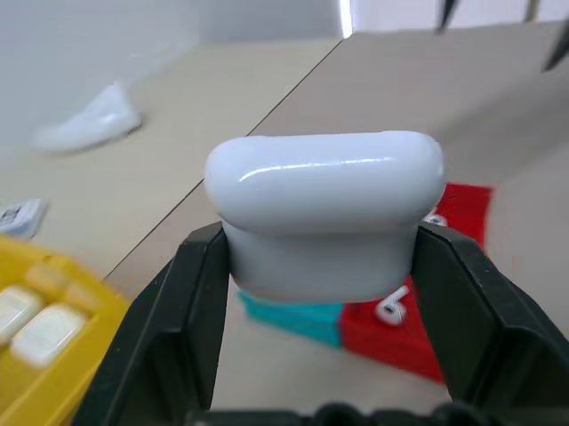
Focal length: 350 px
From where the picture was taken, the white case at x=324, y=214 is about seven centimetres away.
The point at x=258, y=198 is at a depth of seven centimetres.
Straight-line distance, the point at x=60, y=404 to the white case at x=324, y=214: twenty-one centimetres.
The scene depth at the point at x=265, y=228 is eight centimetres.
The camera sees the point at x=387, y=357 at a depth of nineteen centimetres.
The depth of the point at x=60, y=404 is twenty centimetres.
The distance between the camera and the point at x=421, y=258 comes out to nine centimetres.
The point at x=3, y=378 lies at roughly twenty-three centimetres from the camera.
